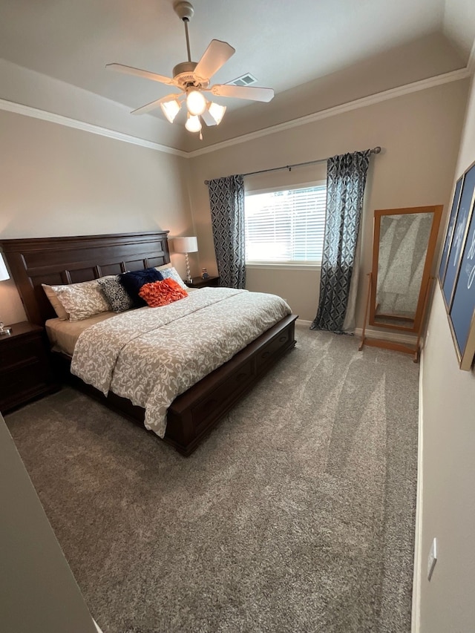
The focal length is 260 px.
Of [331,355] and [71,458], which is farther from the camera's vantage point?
[331,355]

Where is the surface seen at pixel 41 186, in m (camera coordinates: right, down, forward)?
(-2.05, -1.36, 2.69)

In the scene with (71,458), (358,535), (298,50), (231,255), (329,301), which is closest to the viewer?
(358,535)

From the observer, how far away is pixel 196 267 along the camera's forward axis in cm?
471

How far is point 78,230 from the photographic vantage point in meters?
3.02

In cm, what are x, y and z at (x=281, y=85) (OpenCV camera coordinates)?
(50, -261, 290)

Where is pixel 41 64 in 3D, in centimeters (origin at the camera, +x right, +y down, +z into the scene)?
(-176, -226, 230)

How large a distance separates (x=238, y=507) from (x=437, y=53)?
400 centimetres

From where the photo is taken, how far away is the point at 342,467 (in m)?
1.64

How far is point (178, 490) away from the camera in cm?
156

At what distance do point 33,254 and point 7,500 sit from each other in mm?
2704

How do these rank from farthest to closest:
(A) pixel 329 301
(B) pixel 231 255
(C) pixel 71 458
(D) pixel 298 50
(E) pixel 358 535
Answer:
(B) pixel 231 255
(A) pixel 329 301
(D) pixel 298 50
(C) pixel 71 458
(E) pixel 358 535

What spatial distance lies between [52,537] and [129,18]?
3.06 metres

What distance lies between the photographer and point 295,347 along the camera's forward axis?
319cm

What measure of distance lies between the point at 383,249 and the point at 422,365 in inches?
50.7

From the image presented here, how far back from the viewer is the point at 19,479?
2.15ft

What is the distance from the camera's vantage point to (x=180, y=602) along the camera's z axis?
1.09 meters

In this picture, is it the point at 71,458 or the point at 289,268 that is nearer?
the point at 71,458

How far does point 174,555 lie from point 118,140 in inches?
163

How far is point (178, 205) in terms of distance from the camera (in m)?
4.18

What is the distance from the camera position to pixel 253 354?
2.27 meters

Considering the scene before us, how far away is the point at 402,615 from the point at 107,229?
3989 millimetres

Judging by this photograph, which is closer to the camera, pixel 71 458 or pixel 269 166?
pixel 71 458
